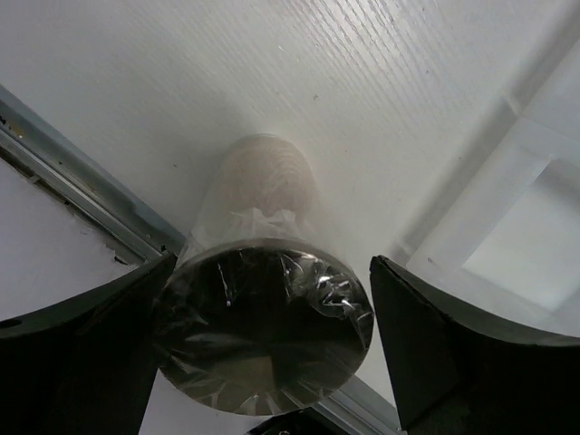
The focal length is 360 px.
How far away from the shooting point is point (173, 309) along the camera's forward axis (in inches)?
3.95

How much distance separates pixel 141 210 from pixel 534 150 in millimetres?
254

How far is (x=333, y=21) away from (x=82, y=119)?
0.541ft

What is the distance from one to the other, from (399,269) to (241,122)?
14.8cm

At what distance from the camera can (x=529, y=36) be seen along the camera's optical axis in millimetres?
216

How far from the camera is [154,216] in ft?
0.820

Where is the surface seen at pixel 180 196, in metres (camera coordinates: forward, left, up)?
(0.246, 0.076, 0.018)

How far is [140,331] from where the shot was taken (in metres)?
0.109

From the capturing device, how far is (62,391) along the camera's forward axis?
0.072 metres

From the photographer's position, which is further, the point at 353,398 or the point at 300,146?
the point at 353,398

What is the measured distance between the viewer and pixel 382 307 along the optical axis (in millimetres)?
132

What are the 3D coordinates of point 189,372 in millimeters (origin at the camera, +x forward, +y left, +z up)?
(105, 30, -45)

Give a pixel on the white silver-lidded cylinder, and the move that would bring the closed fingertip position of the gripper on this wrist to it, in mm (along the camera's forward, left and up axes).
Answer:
(263, 317), offset (-51, 1, -10)

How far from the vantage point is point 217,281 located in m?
0.096

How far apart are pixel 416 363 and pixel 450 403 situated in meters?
0.020

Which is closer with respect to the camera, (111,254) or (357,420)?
(111,254)

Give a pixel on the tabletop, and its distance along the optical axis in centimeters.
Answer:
(362, 82), 22.2 centimeters

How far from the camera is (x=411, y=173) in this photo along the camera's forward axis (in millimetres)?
250

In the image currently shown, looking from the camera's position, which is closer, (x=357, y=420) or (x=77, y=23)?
(x=77, y=23)
